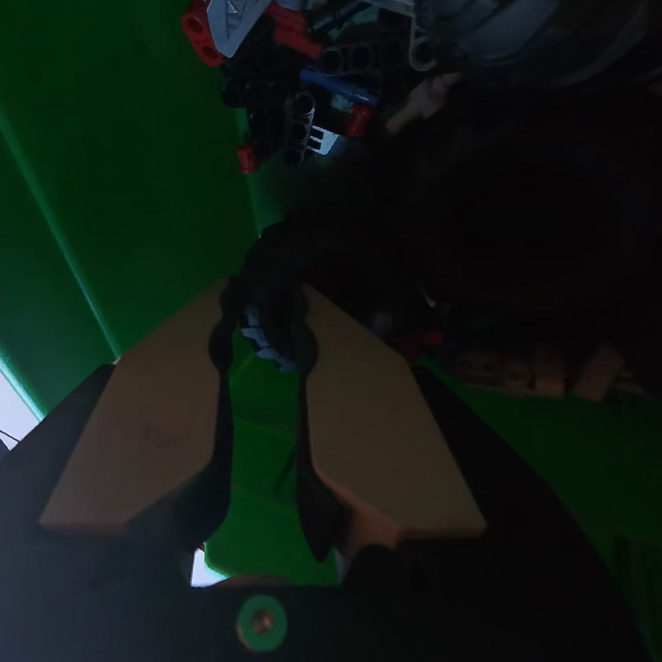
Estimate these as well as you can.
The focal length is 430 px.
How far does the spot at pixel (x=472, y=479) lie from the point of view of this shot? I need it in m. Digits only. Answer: 0.075
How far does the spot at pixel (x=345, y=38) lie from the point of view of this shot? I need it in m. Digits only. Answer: 0.114
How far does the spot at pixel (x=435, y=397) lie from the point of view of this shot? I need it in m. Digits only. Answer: 0.091
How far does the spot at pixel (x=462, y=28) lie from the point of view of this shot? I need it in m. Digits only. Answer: 0.067
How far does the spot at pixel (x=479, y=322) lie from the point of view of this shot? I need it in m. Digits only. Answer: 0.157
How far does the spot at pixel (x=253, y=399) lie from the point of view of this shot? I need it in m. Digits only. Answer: 0.167
